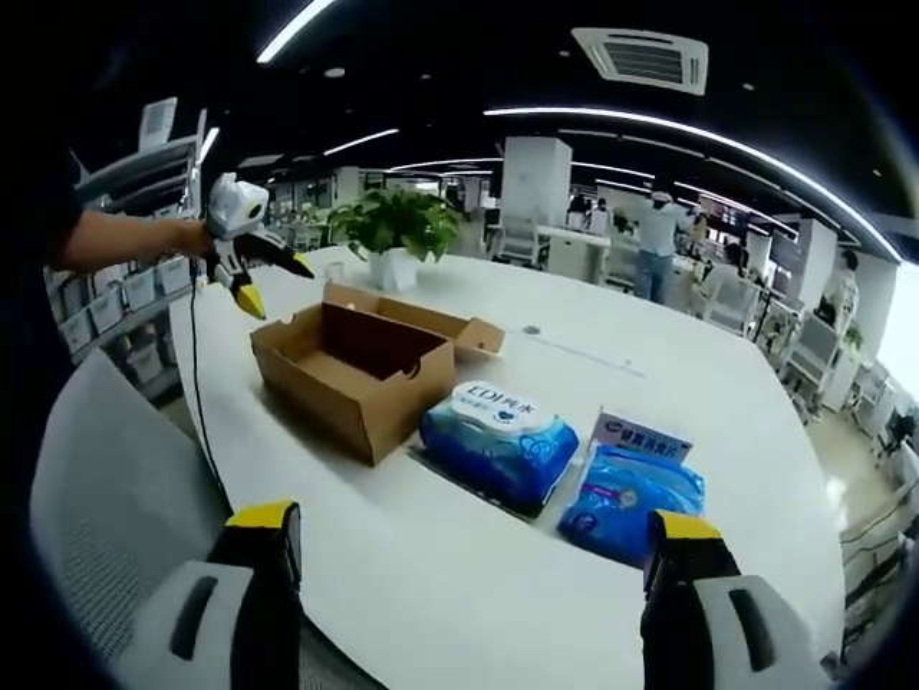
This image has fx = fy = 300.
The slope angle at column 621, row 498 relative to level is 40 deg.
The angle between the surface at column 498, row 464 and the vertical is 14 deg.
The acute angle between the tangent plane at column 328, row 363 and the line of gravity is 88 deg.
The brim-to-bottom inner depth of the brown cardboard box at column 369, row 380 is 9 cm.
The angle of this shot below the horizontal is 27 deg.
